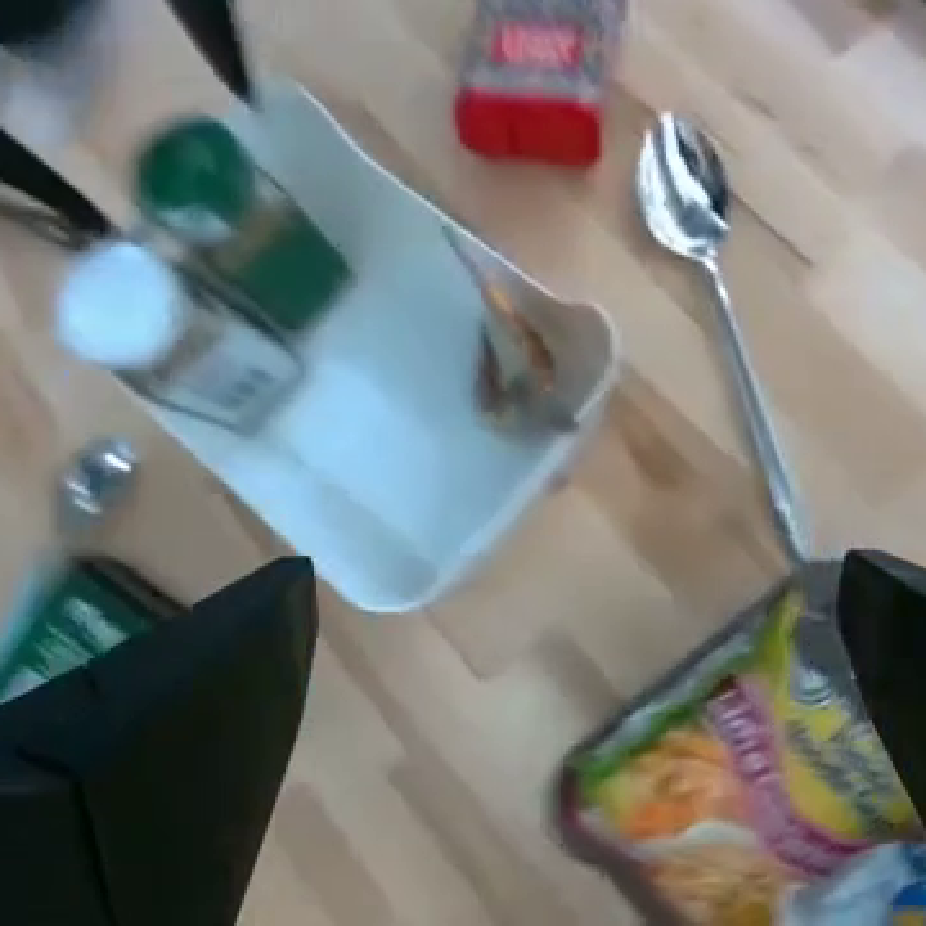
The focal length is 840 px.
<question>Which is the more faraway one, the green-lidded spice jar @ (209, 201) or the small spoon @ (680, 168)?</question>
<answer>small spoon</answer>
